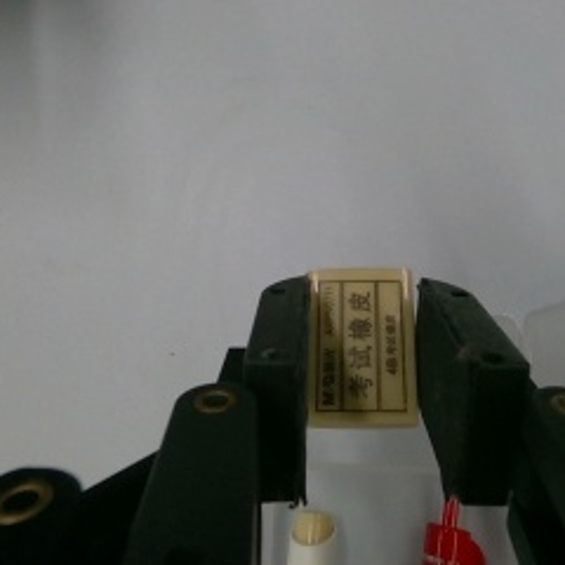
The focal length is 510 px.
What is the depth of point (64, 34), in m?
0.22
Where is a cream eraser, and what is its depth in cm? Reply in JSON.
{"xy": [363, 361], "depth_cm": 8.8}
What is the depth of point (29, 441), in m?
0.16
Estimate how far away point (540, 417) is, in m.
0.06
